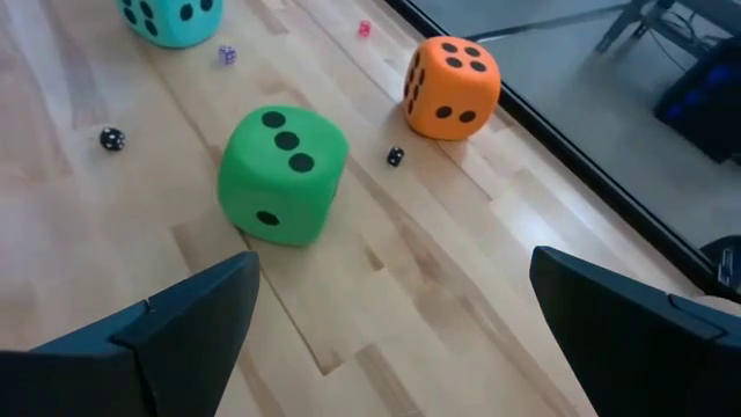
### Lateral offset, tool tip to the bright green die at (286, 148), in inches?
Approximately 2.6 in to the left.

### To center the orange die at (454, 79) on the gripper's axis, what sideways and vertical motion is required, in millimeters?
Go 70 mm to the right and 43 mm up.

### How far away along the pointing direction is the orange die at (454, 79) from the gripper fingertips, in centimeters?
About 28.0 cm, forward only.

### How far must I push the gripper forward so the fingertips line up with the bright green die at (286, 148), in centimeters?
I'd say 15.9 cm.

